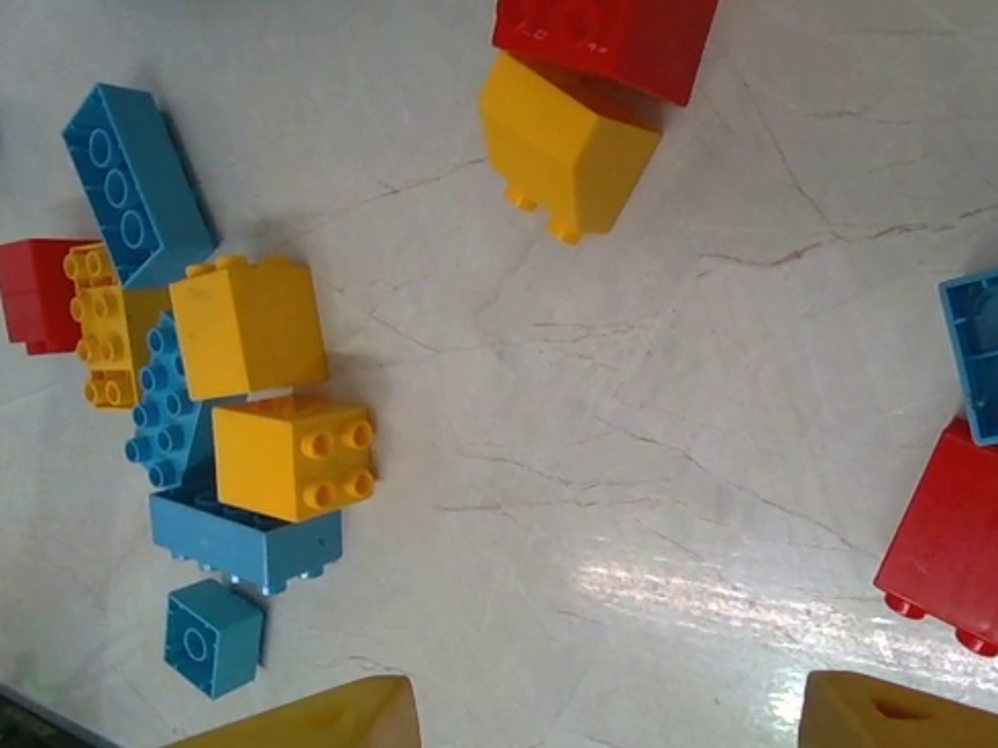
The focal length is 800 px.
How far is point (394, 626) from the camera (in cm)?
27.4
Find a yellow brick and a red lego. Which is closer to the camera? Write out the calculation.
Yellow brick: pixel (247, 316), depth ≈ 24.6 cm
Red lego: pixel (605, 1), depth ≈ 15.7 cm
Comparison: 15.7 < 24.6
Answer: red lego
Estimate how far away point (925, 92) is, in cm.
16.6
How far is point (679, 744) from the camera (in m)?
0.22
